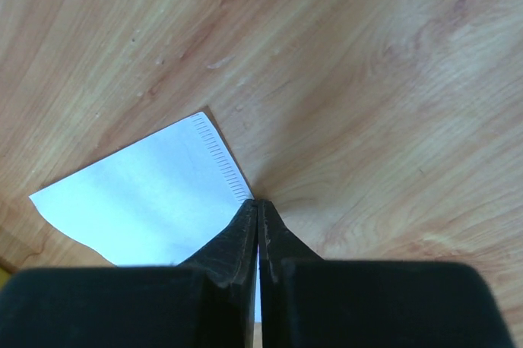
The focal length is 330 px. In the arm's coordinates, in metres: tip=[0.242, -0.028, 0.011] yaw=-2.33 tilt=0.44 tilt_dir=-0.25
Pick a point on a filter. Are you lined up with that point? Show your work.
Filter: at (146, 192)
Spot straight below the gripper: (248, 204)
Error right in the picture ≈ -0.051 m
Error up in the picture ≈ 0.000 m
Picture right, in the arm's axes = (cos(yaw), sin(yaw)) = (cos(-2.33), sin(-2.33)) = (-0.688, -0.725)
Picture up, in the arm's axes = (-sin(yaw), cos(yaw)) = (0.725, -0.688)
Move = error right × picture right + error up × picture up = -0.051 × (-0.688, -0.725) + 0.000 × (0.725, -0.688) = (0.035, 0.037) m
New position = tip + move = (0.242, -0.028) + (0.035, 0.037) = (0.277, 0.009) m
Length of the move = √(0.035² + 0.037²) = 0.051 m
Lined up (within 0.02 m)? 0.051 ≥ 0.02, so no
